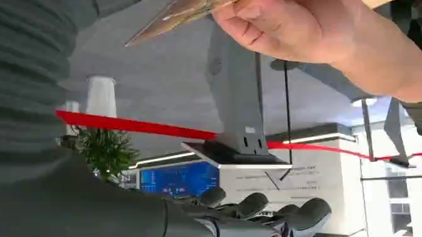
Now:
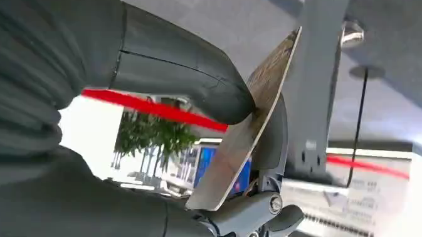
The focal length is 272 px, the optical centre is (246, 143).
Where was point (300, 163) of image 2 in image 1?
[244, 148]
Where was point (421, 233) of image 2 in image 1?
[359, 201]
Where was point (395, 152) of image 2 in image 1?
[324, 135]
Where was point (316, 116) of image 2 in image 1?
[249, 103]
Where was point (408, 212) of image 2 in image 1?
[345, 185]
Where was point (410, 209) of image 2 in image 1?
[346, 182]
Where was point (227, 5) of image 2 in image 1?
[143, 15]
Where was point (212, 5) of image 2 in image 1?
[126, 16]
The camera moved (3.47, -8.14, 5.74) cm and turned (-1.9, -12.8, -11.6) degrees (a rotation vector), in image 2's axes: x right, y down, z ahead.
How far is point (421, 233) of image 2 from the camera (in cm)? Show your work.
Same point in image 1: (359, 201)
Lens distortion: small
Corrected for the turn = (359, 201) rotated by (1.9, 12.8, 11.6) degrees = (421, 229)
Parallax in y = 229 - 233 = -4 px, too small to triangulate
Depth by eye ~ 501.0 cm
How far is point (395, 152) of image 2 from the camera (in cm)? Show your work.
Same point in image 1: (324, 135)
Lens distortion: small
Corrected for the turn = (324, 135) rotated by (1.9, 12.8, 11.6) degrees = (396, 149)
Parallax in y = 149 - 152 = -3 px, too small to triangulate
Depth by eye ~ 517.9 cm
